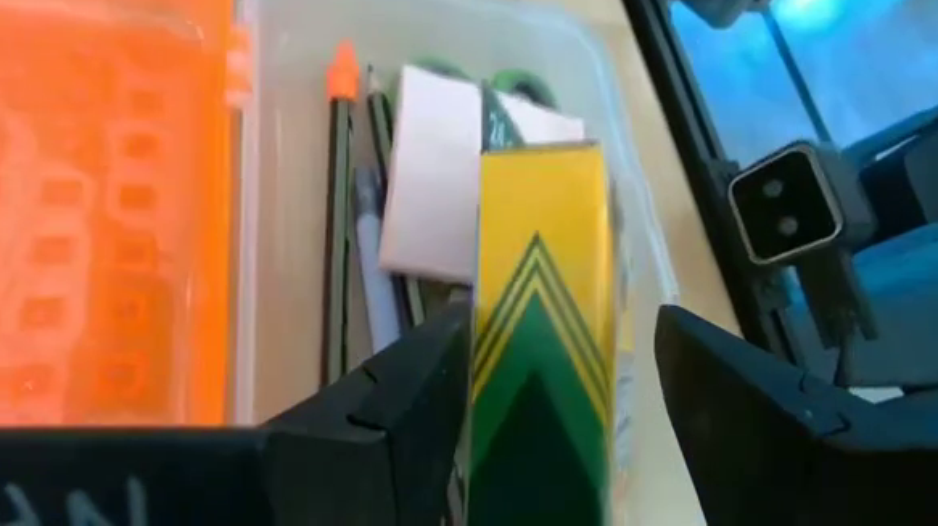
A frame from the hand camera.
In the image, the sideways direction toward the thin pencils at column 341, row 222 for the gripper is left.
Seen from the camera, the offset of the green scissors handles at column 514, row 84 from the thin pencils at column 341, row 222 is 5.5 cm right, 6.0 cm up and 5.2 cm forward.
